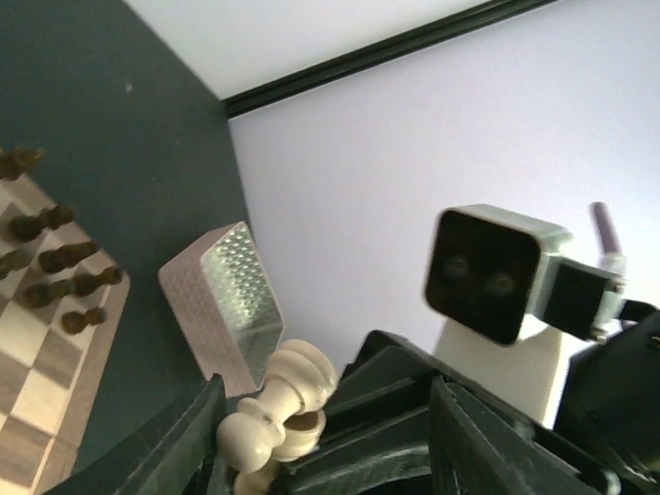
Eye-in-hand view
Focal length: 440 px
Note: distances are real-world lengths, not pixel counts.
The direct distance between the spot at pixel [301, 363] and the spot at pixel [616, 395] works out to 17cm.
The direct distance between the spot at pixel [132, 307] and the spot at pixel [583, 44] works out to 84cm.
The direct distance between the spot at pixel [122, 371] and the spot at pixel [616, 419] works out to 35cm.
